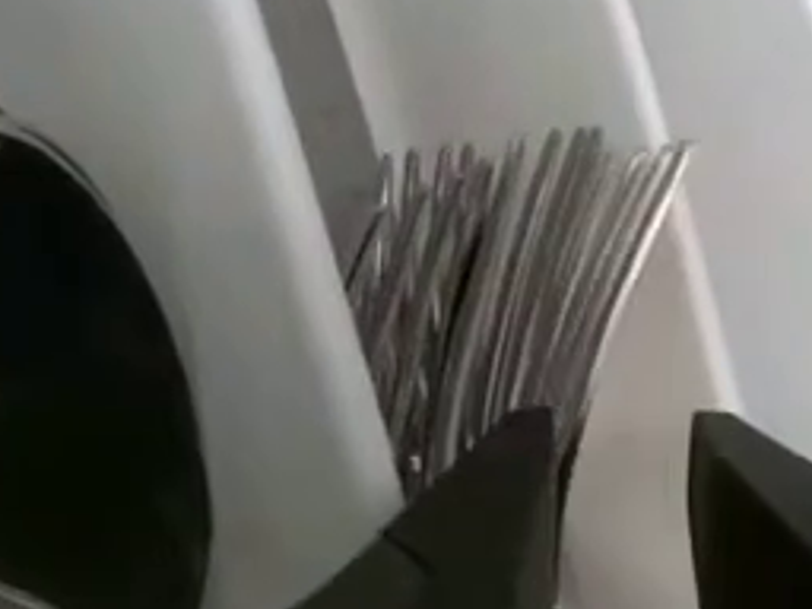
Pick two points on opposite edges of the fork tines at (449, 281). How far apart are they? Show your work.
Real size ≈ 3.6 cm
Opposite edges: (360, 247), (605, 343)
Size in the image = √((605 − 360)² + (343 − 247)²) = 263 px
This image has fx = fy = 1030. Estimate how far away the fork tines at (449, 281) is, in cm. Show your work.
Distance from the camera = focal length × real size ÷ size in the image = 1030 × 3.6 ÷ 263 = 14.1 cm
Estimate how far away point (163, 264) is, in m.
0.108
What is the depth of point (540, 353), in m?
0.129
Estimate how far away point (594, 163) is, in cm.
13.4
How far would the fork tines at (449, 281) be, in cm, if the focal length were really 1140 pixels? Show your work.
Distance from the camera = focal length × real size ÷ size in the image = 1140 × 3.6 ÷ 263 = 15.6 cm
